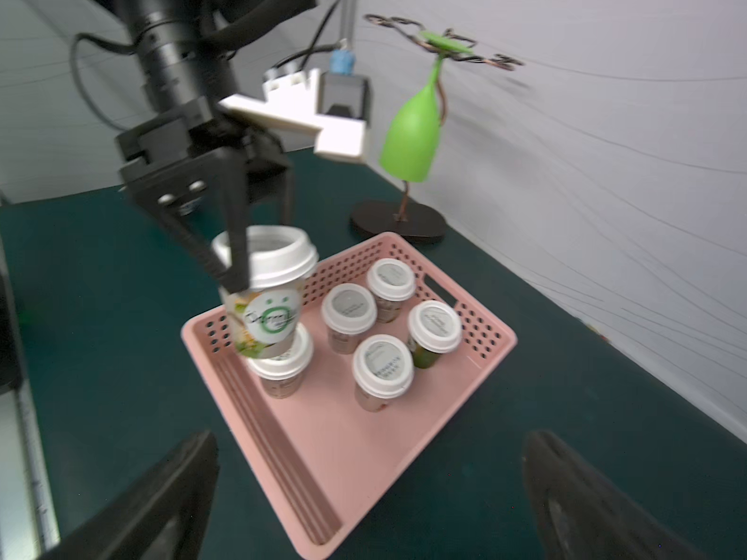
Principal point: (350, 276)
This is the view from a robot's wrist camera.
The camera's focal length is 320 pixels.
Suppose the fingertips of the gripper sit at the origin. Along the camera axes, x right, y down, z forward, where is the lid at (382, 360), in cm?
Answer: 2.0, 4.9, 28.4
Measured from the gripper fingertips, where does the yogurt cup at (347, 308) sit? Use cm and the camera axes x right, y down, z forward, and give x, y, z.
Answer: -2.3, -0.3, 32.7
